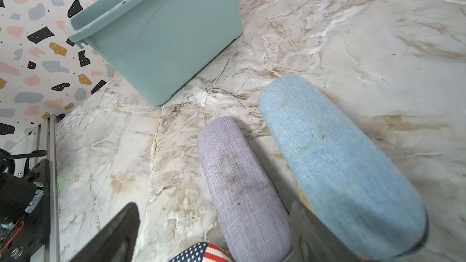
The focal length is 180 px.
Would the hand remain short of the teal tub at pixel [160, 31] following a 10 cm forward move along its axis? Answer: yep
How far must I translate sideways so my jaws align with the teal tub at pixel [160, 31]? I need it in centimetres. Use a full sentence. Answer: Relative to the jaws, the side-to-side position of the teal tub at pixel [160, 31] is 9.0 cm to the left.
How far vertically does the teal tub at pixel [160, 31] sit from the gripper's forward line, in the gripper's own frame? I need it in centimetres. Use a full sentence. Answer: In the gripper's frame, the teal tub at pixel [160, 31] sits relative to its pointing line, up or down, at 5.5 cm up.
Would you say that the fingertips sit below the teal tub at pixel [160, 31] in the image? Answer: Yep.
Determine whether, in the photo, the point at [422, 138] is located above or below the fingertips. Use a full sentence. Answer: In the photo, the point at [422, 138] is above the fingertips.
